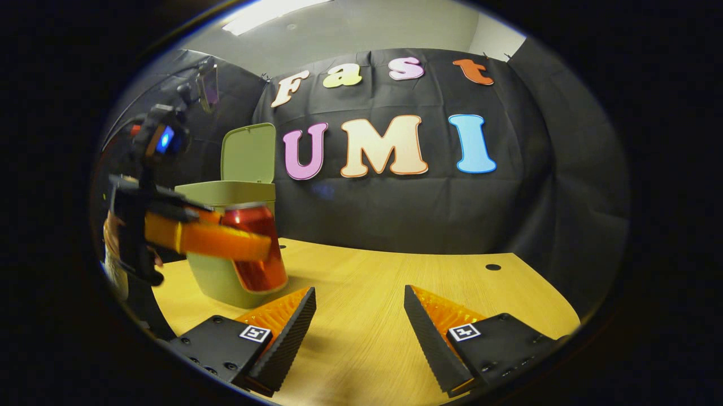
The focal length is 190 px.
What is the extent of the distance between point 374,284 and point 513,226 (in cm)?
63.1

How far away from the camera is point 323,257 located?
66.0cm

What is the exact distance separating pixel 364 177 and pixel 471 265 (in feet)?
1.946

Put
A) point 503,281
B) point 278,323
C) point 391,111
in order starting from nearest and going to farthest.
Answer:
point 278,323 < point 503,281 < point 391,111

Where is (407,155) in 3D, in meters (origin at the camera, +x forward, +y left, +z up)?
(0.699, -0.188, 0.244)

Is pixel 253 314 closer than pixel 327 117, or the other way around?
pixel 253 314

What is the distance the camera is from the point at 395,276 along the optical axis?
494 millimetres

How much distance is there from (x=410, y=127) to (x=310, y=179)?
0.553 m

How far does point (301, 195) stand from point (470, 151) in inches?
32.75

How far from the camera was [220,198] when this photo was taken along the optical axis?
9.13 inches

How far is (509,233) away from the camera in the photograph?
56.1 centimetres

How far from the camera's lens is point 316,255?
681mm

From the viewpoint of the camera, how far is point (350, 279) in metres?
0.478

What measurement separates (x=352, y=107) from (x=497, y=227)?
920 mm

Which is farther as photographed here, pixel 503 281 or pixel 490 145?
pixel 490 145

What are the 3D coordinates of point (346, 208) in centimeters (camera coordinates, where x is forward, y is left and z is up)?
(80.9, 6.8, -0.4)

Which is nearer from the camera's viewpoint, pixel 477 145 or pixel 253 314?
pixel 253 314

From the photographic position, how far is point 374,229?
769 mm

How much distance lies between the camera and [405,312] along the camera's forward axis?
0.305 metres

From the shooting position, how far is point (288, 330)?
0.073 meters

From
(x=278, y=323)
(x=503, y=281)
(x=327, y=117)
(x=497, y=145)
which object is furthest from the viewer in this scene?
(x=327, y=117)

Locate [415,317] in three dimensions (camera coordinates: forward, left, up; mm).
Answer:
(106, -40, -92)

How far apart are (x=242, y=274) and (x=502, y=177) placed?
0.877 m
